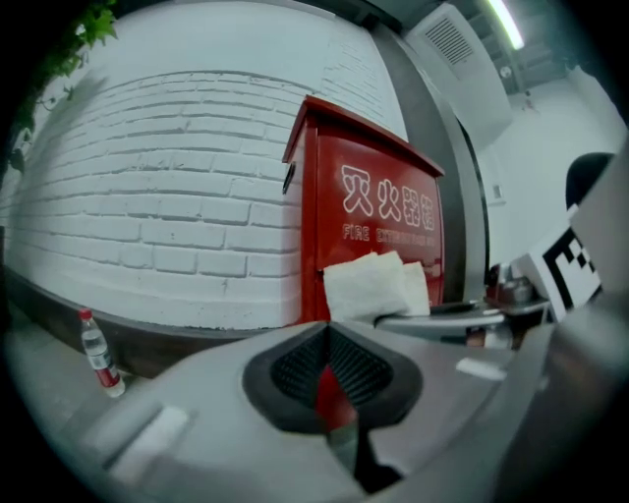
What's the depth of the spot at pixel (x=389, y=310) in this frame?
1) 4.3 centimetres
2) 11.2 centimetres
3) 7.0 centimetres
2
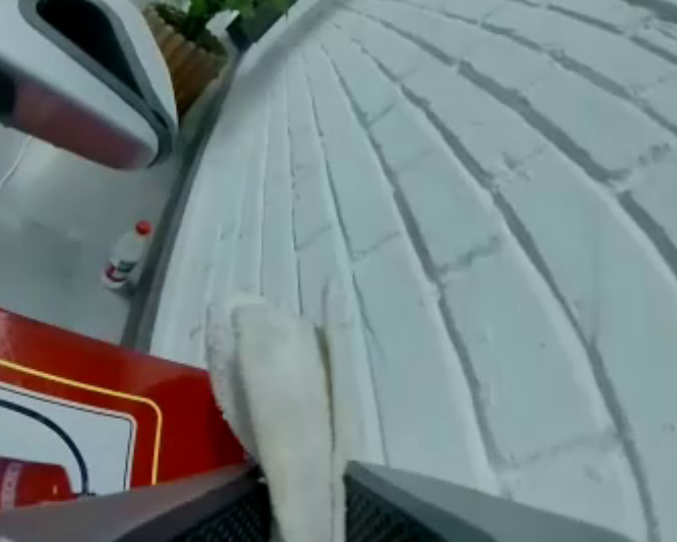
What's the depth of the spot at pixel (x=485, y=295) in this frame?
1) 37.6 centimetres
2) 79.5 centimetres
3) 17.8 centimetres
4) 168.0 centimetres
3
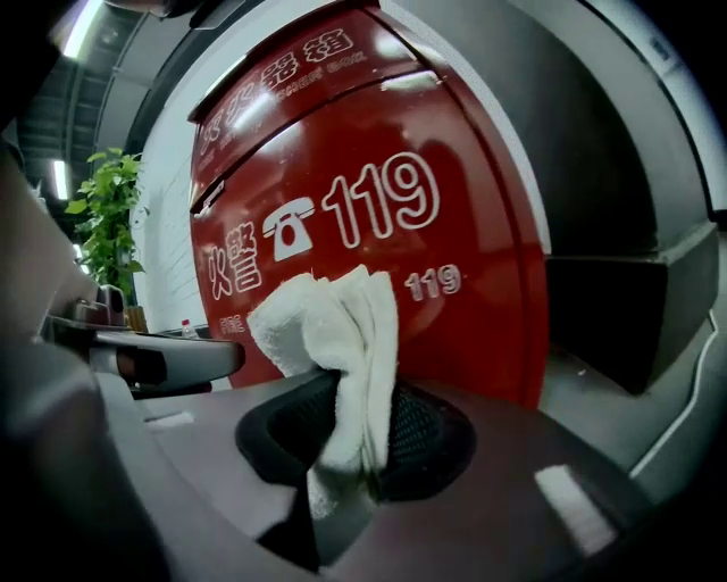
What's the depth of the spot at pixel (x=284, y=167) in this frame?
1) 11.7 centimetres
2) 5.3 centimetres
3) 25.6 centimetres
1
